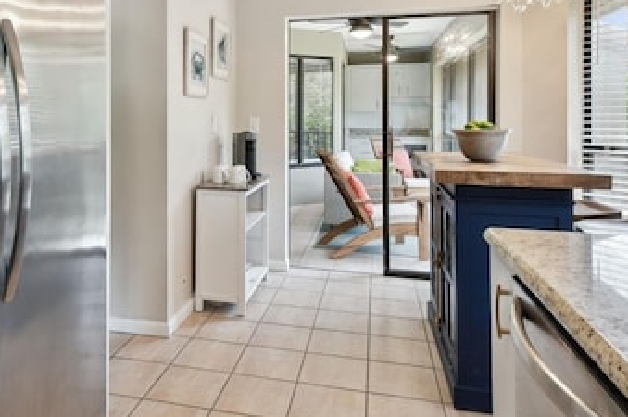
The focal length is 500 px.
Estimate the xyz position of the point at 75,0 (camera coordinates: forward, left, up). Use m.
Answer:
(1.38, 0.74, 0.64)

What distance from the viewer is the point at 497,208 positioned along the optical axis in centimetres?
228

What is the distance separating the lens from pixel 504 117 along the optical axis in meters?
3.84

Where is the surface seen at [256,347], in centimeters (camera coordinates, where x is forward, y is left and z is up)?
(290, 34, -76)

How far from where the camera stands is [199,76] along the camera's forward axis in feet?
10.5

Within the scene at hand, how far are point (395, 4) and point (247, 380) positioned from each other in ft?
9.51

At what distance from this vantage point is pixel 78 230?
4.95 feet

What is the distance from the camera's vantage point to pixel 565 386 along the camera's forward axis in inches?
34.4

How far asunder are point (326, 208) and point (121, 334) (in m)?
2.37

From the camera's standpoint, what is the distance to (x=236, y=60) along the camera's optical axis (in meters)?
4.03

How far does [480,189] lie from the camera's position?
89.4 inches

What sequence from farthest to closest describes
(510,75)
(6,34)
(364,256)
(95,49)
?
(364,256), (510,75), (95,49), (6,34)

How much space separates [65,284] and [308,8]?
3163 millimetres

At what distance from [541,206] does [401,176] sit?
2236 millimetres

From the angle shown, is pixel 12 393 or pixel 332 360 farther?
pixel 332 360

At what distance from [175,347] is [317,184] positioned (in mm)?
2443

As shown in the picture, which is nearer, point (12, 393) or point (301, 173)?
point (12, 393)

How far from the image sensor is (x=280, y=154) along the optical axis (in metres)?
4.14

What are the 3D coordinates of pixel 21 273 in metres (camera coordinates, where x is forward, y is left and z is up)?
(1.27, 0.78, -0.17)

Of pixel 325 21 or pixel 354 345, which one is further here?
pixel 325 21

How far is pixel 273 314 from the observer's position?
11.1 feet

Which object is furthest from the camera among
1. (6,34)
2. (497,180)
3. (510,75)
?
(510,75)

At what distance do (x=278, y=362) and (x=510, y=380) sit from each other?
1632 millimetres
